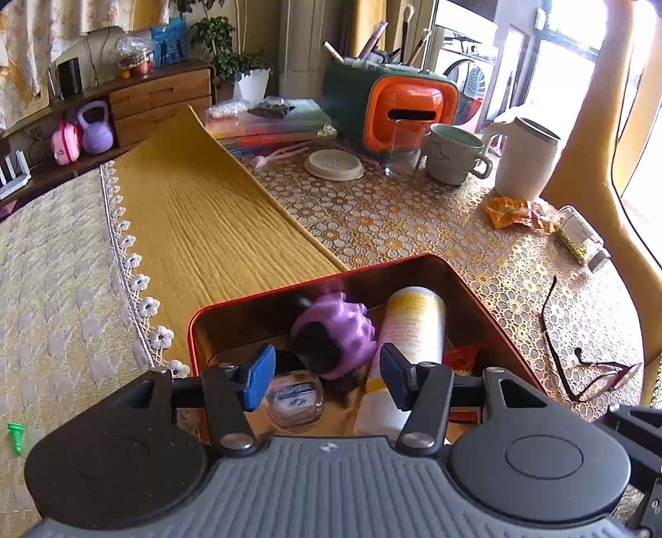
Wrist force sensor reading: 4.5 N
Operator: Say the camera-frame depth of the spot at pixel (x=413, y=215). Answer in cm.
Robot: About 36.3 cm
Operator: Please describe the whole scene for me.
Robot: A black gripper reaches over a table with a patterned lace-like cover, where a dark tray with a red rim holds a purple knobbly object, a white and yellow cylinder and a small clear container. Around the tray are eyeglasses, an orange packet, a mug, a pitcher and a green and orange box with brushes or pens on top. Behind the table are a wooden cabinet with a plant, a curtain and a bright window.
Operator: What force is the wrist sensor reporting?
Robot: The wrist sensor is reporting 4.5 N.
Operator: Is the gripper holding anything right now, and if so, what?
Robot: Nothing that can be seen
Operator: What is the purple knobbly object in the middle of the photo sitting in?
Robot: A dark tray with a red rim
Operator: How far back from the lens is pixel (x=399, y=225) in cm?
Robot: About 34.5 cm
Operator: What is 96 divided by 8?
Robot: 12
